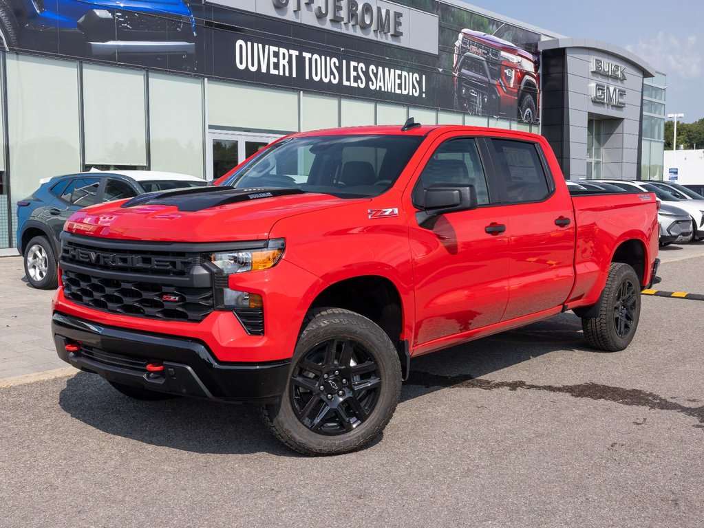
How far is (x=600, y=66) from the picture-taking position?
36219 millimetres

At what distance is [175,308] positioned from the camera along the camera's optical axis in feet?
13.1

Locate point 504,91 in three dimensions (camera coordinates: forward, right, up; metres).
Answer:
(31.12, 6.07, 6.88)

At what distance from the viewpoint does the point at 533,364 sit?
662 cm

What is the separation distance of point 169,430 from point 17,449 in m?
0.85

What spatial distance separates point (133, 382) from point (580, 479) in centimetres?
236

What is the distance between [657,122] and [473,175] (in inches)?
1661

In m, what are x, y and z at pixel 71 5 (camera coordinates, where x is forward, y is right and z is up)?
(16.59, -5.96, 5.51)

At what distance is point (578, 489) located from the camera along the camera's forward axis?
3.83 m

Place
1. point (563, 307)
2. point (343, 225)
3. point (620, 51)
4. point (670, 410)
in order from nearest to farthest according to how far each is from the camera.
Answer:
1. point (343, 225)
2. point (670, 410)
3. point (563, 307)
4. point (620, 51)

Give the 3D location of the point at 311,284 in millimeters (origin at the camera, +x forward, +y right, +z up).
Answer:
(4078, -212, -106)

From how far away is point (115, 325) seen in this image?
4199mm

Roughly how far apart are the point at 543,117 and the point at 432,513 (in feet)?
108

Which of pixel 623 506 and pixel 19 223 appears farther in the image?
pixel 19 223

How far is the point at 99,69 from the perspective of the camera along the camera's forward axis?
17219 mm

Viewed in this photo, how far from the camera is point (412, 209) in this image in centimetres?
478

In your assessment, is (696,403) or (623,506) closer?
(623,506)

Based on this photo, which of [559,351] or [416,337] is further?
[559,351]

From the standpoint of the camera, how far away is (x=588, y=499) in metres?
3.71

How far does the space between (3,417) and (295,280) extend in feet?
7.62

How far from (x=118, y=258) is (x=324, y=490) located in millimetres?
1638

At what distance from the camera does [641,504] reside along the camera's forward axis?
12.0 ft

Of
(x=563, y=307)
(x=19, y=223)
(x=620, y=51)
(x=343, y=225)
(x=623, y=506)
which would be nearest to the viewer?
(x=623, y=506)
